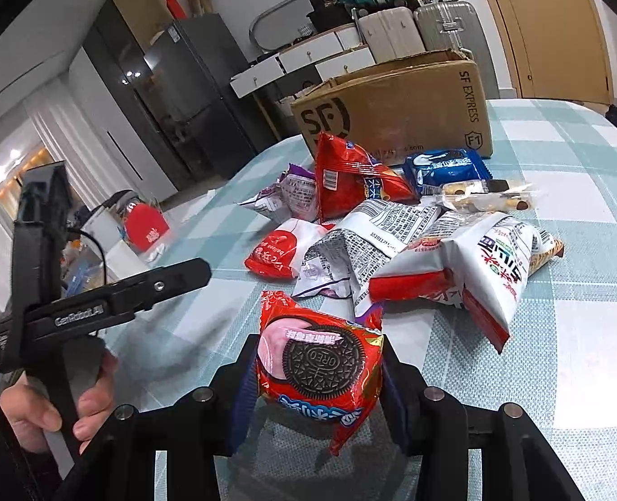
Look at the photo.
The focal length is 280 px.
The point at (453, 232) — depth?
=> 5 in.
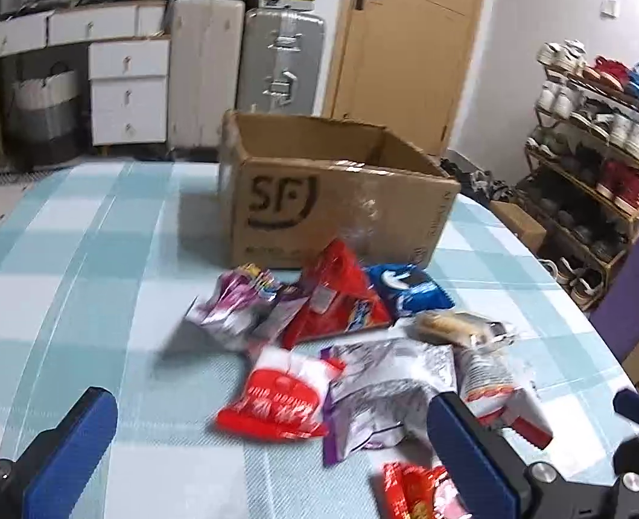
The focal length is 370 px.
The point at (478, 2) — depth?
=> 85 in.
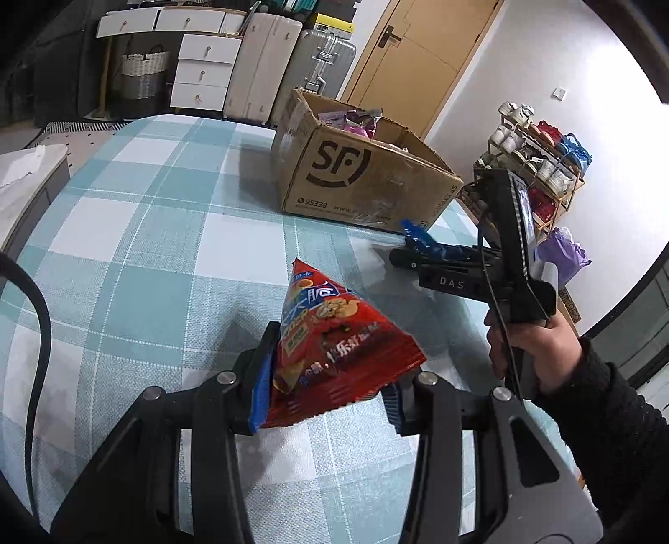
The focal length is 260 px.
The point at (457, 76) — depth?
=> 74 in.
